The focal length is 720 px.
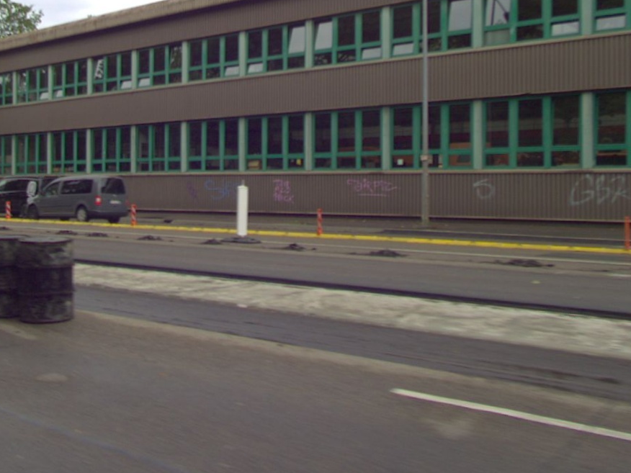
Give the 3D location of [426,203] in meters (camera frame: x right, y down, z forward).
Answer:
(4.09, -1.25, 28.22)

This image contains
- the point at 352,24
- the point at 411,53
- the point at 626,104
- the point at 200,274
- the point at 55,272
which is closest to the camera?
the point at 55,272

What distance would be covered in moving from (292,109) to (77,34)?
15.0 meters

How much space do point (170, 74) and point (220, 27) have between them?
381 cm

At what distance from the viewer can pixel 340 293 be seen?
10.0m

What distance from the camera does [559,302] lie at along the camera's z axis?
29.4 ft

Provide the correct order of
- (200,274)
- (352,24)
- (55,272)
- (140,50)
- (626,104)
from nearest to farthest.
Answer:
(55,272), (200,274), (626,104), (352,24), (140,50)

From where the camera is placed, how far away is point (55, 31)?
39.1m

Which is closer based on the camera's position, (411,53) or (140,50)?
(411,53)

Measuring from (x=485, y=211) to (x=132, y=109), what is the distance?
1889 cm

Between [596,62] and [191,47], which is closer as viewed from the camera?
[596,62]

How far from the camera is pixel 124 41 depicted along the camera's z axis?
3642cm

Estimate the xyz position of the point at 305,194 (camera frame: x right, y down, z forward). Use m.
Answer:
(-0.49, -1.77, 30.99)

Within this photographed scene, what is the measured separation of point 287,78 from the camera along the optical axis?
102 ft

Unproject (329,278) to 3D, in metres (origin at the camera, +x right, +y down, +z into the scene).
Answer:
(0.18, 0.60, 10.83)

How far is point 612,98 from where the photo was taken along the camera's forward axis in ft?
100

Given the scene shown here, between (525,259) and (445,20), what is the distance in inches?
635

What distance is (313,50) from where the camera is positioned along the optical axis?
3064 centimetres

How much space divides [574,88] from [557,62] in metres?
1.03

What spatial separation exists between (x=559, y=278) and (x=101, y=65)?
126ft

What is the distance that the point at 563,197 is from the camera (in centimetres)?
2573

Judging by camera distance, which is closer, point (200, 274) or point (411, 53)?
point (200, 274)

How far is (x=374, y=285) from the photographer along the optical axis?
403 inches
